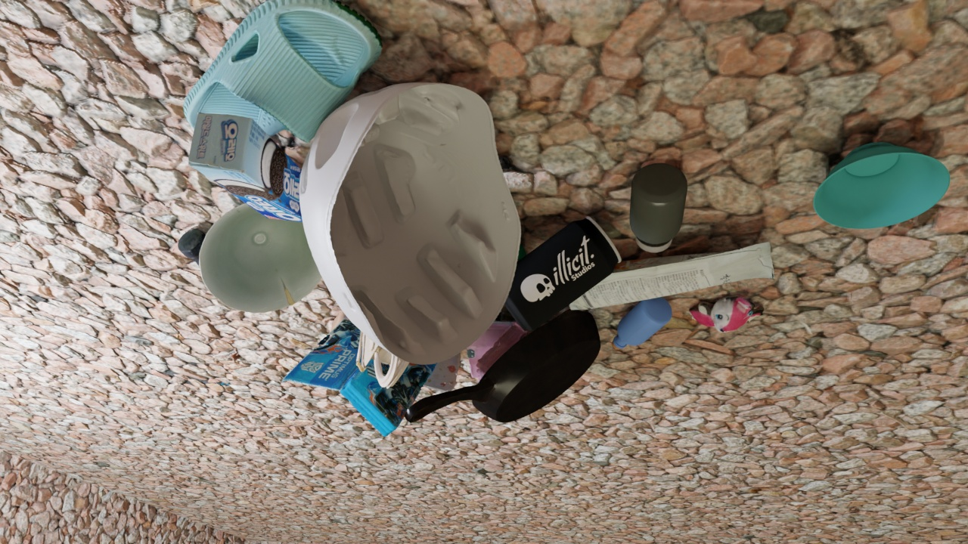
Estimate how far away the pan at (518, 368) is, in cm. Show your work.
Opposite edges: (409, 421), (587, 311)
Real span ~ 30.6 cm
Span in pixels = sqrt((587 - 409)**2 + (421 - 311)**2) = 209 px
Focal length ~ 690 px
Distance = focal length * real span / span in pixels = 690 * 30.6 / 209 = 101.0 cm
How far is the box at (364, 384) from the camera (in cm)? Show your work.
Opposite edges: (314, 348), (412, 403)
Real span ~ 16.5 cm
Span in pixels = sqrt((412 - 314)**2 + (403 - 348)**2) = 112 px
Distance = focal length * real span / span in pixels = 690 * 16.5 / 112 = 101.7 cm
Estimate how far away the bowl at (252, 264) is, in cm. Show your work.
Opposite edges: (198, 264), (315, 264)
Real span ~ 15.7 cm
Span in pixels = 315 - 198 = 117 px
Distance = focal length * real span / span in pixels = 690 * 15.7 / 117 = 92.6 cm
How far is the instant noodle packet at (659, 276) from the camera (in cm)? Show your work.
Opposite edges: (572, 302), (774, 269)
Real span ~ 26.8 cm
Span in pixels = sqrt((774 - 572)**2 + (302 - 269)**2) = 205 px
Distance = focal length * real span / span in pixels = 690 * 26.8 / 205 = 90.2 cm
